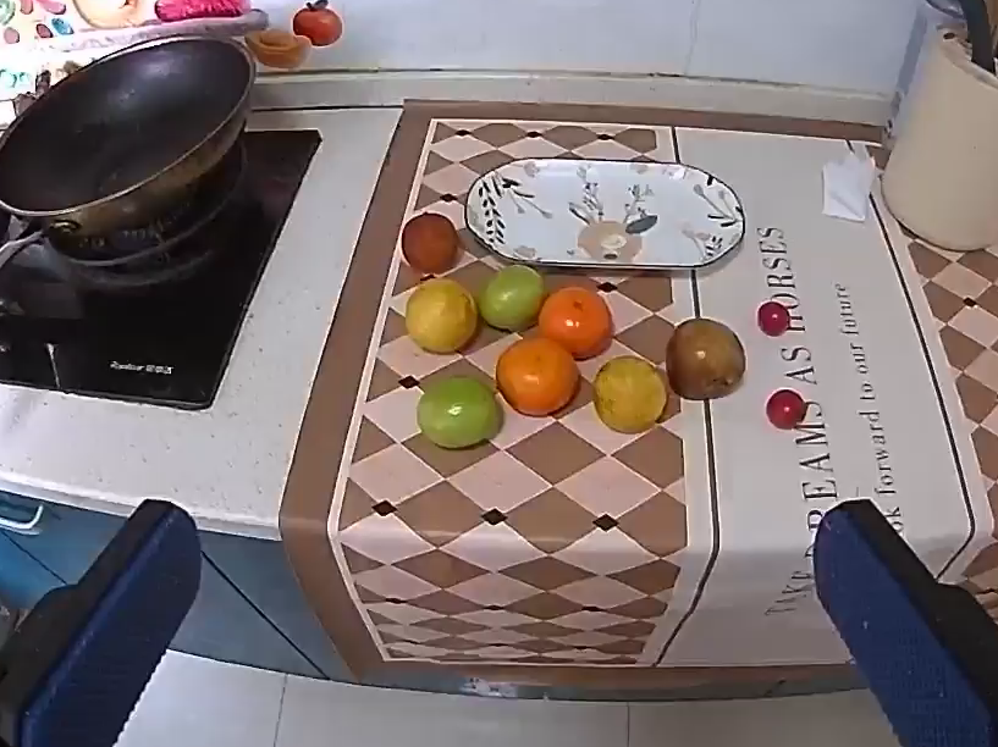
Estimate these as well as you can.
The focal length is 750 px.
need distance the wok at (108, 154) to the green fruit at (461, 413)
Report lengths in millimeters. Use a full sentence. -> Going straight from the wok at (108, 154) to the green fruit at (461, 413) covers 532mm.
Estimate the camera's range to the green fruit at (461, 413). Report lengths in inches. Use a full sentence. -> From the viewpoint of this photo, the green fruit at (461, 413) is 22.2in away.
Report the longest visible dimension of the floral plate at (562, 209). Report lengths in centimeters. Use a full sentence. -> The physical length of the floral plate at (562, 209) comes to roughly 28.0cm.
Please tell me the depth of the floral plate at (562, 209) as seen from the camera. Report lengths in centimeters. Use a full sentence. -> Measured from the camera, the floral plate at (562, 209) is 76.5cm away.
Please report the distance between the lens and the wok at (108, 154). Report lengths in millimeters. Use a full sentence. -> The depth of the wok at (108, 154) is 768mm.
